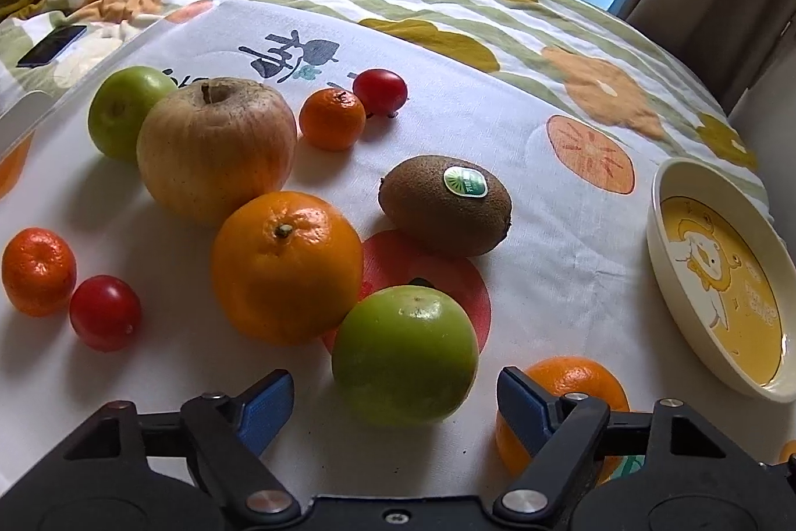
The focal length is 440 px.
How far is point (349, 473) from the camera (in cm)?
15.6
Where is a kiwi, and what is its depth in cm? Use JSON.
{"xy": [457, 222], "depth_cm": 19.3}
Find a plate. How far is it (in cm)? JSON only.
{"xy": [722, 266], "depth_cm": 26.5}
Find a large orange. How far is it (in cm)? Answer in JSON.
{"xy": [286, 259], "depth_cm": 14.4}
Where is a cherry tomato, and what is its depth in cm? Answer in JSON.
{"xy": [105, 314], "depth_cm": 14.1}
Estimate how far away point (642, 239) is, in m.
0.26
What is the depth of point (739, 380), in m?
0.18
